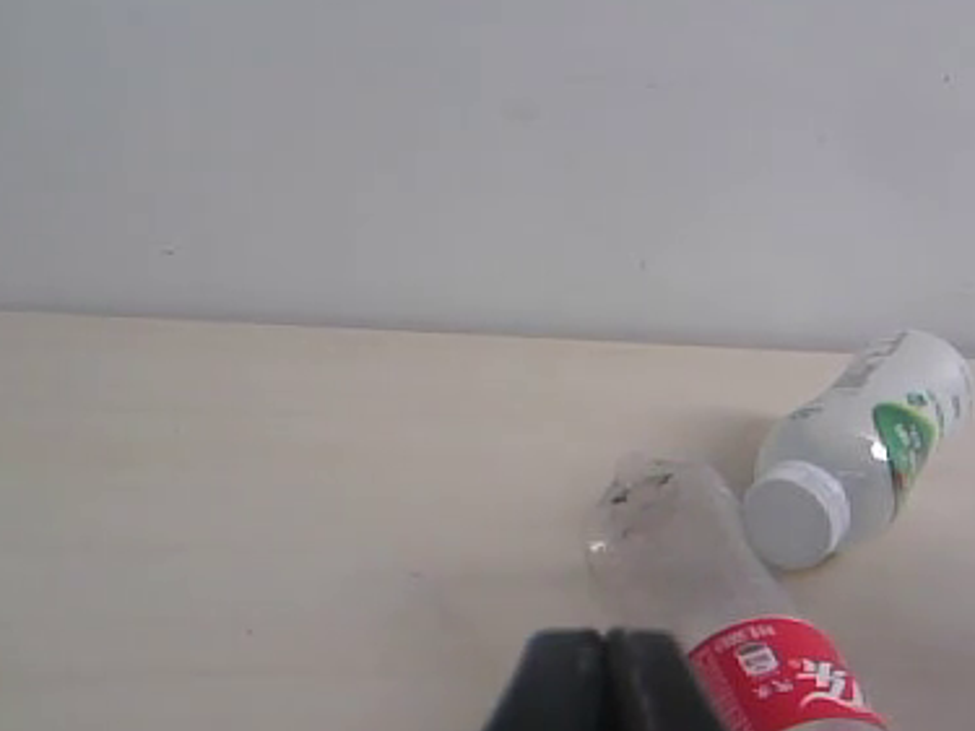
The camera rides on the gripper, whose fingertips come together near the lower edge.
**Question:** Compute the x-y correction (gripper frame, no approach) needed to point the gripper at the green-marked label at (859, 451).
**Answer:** right: 4.2 inches / down: 5.5 inches

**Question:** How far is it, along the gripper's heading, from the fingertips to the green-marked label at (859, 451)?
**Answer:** 15.3 inches

